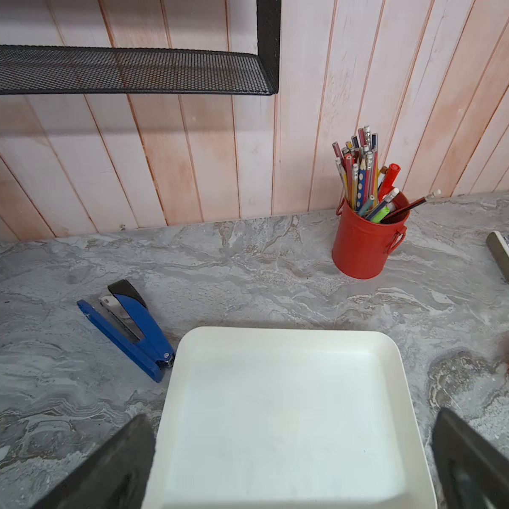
Which sideways error, left or right from the camera's view, does the gripper have when the blue stapler near 128,325 is the reference?

right

Pushing it away from the image centre, which direction does the blue stapler near 128,325 go: left or right?

left

